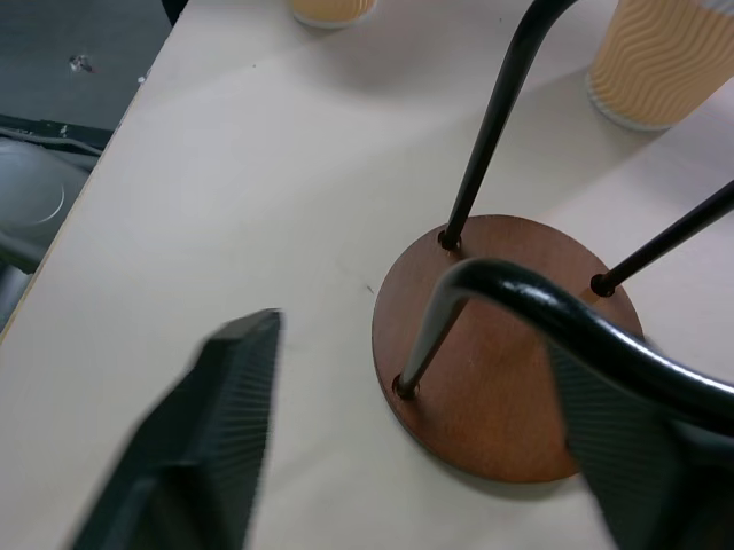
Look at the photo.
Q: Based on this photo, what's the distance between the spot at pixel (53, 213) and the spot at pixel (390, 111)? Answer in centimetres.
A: Around 27.5 cm.
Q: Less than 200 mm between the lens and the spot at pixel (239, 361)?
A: Yes.
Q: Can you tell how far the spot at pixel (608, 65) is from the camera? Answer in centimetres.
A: Around 22.2 cm.
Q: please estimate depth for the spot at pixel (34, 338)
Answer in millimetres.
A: Around 193 mm.
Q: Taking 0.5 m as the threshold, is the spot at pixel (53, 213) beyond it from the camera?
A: No.
